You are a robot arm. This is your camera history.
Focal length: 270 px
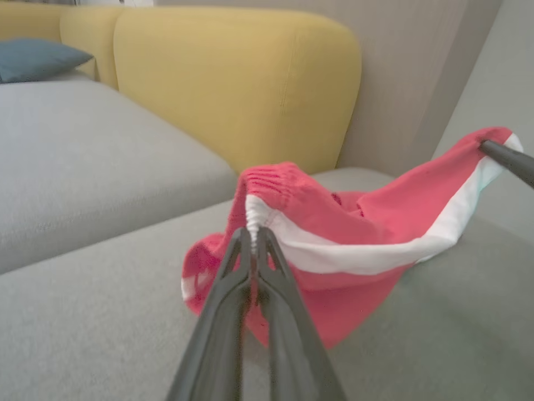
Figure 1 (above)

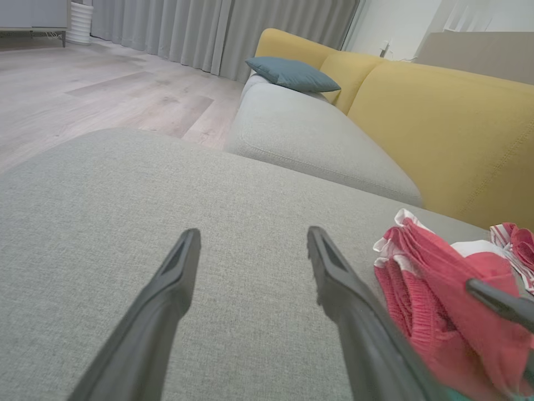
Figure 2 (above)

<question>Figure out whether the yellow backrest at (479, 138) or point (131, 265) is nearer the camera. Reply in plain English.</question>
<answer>Measured from the camera, the closer of point (131, 265) and the yellow backrest at (479, 138) is point (131, 265).</answer>
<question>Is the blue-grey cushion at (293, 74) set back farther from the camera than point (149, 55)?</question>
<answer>Nope.</answer>
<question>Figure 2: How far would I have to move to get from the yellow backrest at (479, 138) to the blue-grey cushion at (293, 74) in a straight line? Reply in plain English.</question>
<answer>The 3D distance between the yellow backrest at (479, 138) and the blue-grey cushion at (293, 74) comes to 120.5 cm.</answer>
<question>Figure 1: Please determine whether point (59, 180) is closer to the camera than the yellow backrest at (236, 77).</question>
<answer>Yep.</answer>
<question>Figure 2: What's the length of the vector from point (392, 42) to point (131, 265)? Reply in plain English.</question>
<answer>Between point (392, 42) and point (131, 265), the distance is 246.9 cm.</answer>
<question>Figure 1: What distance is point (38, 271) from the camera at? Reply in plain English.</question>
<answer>Measured from the camera, point (38, 271) is 29.2 cm away.</answer>
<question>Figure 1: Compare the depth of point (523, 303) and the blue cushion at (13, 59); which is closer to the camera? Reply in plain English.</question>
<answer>Between point (523, 303) and the blue cushion at (13, 59), the one that comes first in depth is point (523, 303).</answer>
